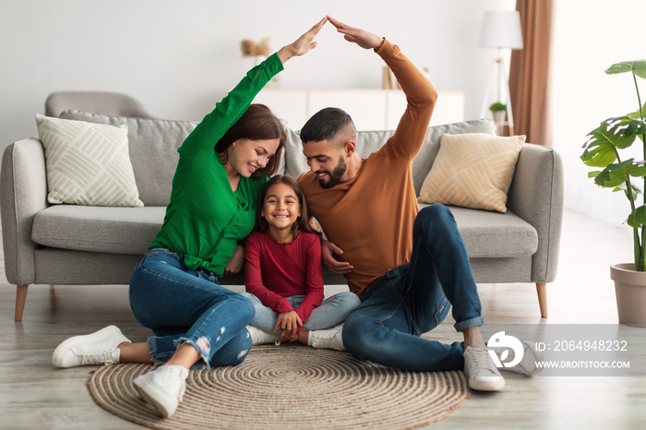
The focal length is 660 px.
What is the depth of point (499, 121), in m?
5.66
